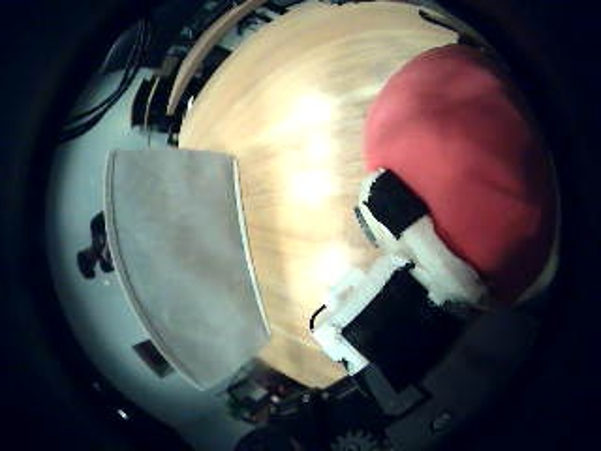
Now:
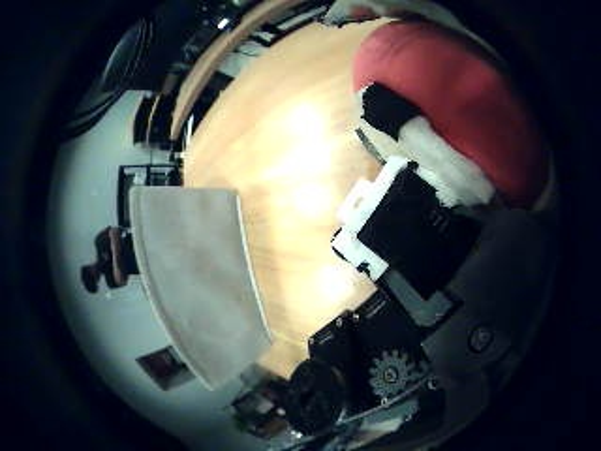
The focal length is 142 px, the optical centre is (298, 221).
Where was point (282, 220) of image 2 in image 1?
[290, 190]
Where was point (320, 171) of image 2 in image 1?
[345, 126]
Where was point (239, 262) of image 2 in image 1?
[234, 243]
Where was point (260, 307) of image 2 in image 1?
[257, 297]
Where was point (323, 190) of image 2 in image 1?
[349, 149]
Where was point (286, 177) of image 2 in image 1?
[298, 135]
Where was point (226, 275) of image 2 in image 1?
[217, 258]
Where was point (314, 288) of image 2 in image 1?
[328, 277]
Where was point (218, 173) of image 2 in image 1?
[215, 143]
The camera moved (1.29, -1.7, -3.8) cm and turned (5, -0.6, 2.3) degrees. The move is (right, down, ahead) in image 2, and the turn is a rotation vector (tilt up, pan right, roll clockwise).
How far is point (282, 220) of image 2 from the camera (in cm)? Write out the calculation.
Match in image 1: (290, 190)
Lens distortion: small
With the camera's turn undone = (290, 190) rotated by (-5, 0.6, -2.3) degrees = (291, 203)
Parallax in y = 203 - 220 = -17 px
Pixels from centre = 203 - 221 = -18 px
Depth = (focal length × move down - pixels from centre × move ahead) / parallax = (142 × (-1.7) - (-18) × (-3.8)) / (-17) = (-241.4 - 68.4) / (-17) = -309.8 / (-17) = 18.2 cm
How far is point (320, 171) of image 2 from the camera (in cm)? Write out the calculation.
Match in image 1: (345, 126)
Lens distortion: too large to triangulate
Estimated depth ≈ 14.0 cm
